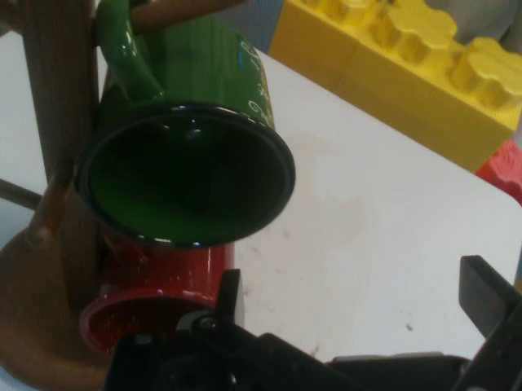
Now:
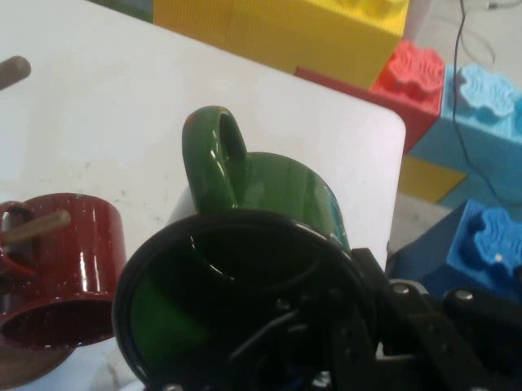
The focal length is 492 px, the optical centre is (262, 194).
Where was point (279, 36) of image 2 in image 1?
[383, 109]
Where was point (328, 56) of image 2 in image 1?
[429, 138]
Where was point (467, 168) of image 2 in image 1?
out of view
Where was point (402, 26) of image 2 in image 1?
[515, 121]
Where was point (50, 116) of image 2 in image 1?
hidden
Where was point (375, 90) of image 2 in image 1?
hidden
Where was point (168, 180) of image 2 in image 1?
hidden
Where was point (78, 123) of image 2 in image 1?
hidden
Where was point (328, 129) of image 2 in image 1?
[445, 197]
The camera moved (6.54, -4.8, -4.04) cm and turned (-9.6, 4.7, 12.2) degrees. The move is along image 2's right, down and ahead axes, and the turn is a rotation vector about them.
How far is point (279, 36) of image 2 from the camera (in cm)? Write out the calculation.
Match in image 1: (383, 109)
Lens distortion: small
With the camera's turn undone = (383, 109) rotated by (9.6, -4.7, -12.2) degrees = (316, 3)
Disparity in x = 316 - 279 = 37 px
Pixels from centre = 316 - 262 = 54 px
Depth = (focal length * move right - pixels from centre * move ahead) / disparity = (492 * 6.54 - 54 * (-4.04)) / 37 = (3217.68 - (-218.16)) / 37 = 3435.84 / 37 = 92.9 cm
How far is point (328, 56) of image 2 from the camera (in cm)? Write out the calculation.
Match in image 1: (429, 138)
Lens distortion: small
With the camera's turn undone = (429, 138) rotated by (9.6, -4.7, -12.2) degrees = (366, 24)
Disparity in x = 366 - 328 = 38 px
Pixels from centre = 366 - 262 = 104 px
Depth = (focal length * move right - pixels from centre * move ahead) / disparity = (492 * 6.54 - 104 * (-4.04)) / 38 = (3217.68 - (-420.16)) / 38 = 3637.84 / 38 = 95.7 cm
